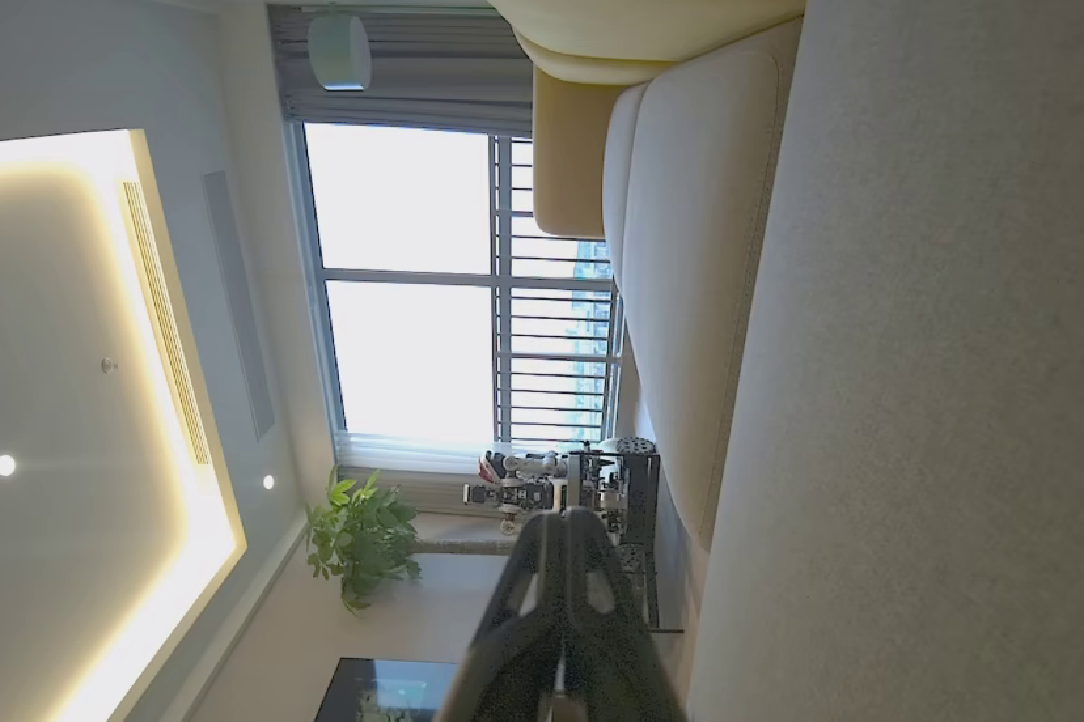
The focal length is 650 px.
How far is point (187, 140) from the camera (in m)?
2.85
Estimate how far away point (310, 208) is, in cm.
354.9
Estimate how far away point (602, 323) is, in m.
3.75
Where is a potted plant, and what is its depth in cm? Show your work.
Location: (359, 531)
Opposite edges: (358, 487), (366, 605)
Size in the image = √((366 − 358)² + (605 − 487)²) = 118 px
Physical size ≈ 65.1 cm
Depth = focal length × physical size ÷ size in the image = 650 × 65.1 ÷ 118 = 358.6 cm
